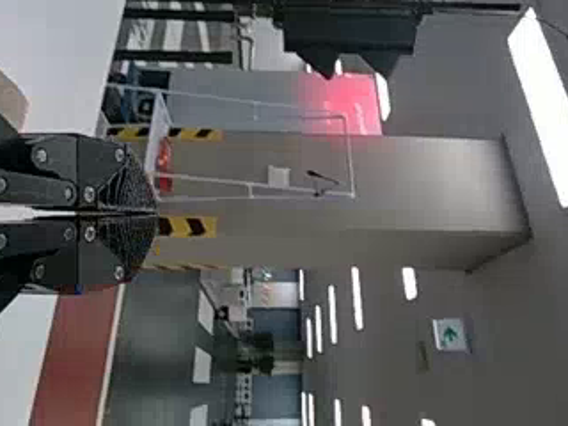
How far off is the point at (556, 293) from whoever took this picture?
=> 2.09 m
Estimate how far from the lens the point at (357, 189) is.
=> 2.37 m
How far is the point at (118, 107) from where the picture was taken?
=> 2.52 m
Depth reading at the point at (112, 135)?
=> 2.42 m
